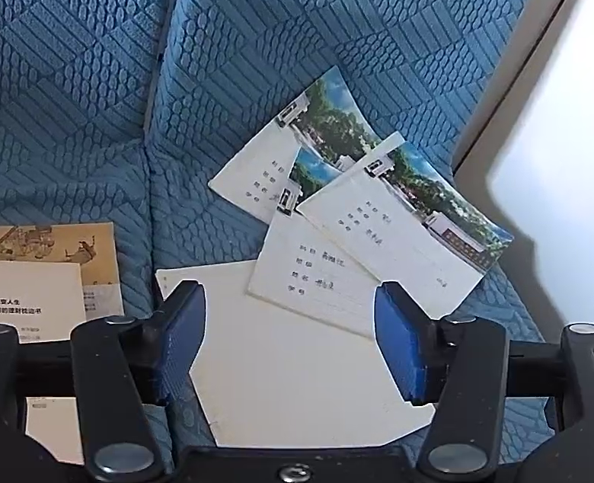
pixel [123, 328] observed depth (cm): 9.8
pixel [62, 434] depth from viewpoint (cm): 30.6
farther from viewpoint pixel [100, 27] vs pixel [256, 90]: pixel [256, 90]
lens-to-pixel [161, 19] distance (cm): 44.7
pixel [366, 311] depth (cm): 48.1
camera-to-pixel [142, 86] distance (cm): 48.6
